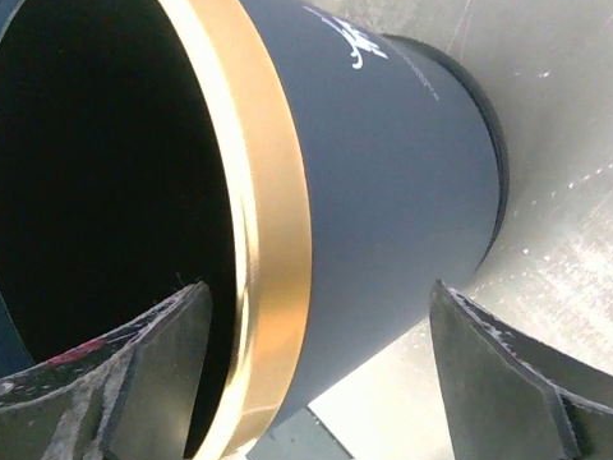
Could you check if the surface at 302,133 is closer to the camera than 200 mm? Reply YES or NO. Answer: YES.
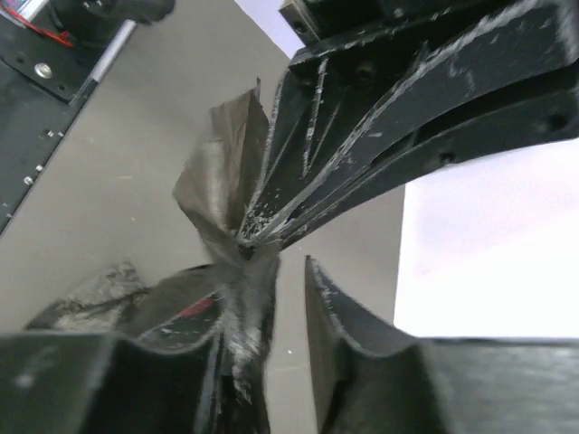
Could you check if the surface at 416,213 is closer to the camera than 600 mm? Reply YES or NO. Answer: NO.
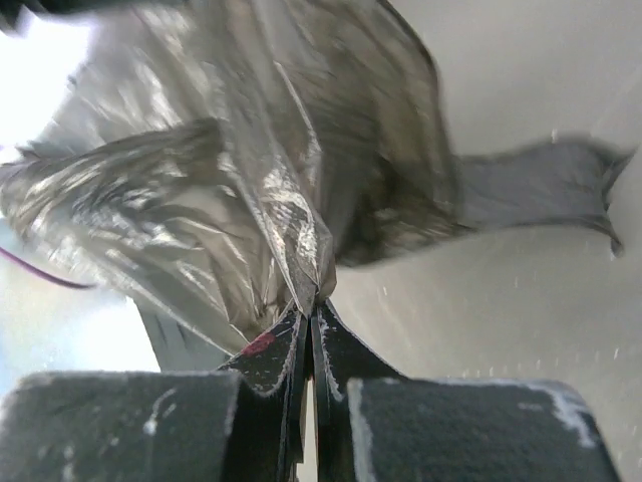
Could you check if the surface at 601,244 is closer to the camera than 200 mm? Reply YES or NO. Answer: NO.
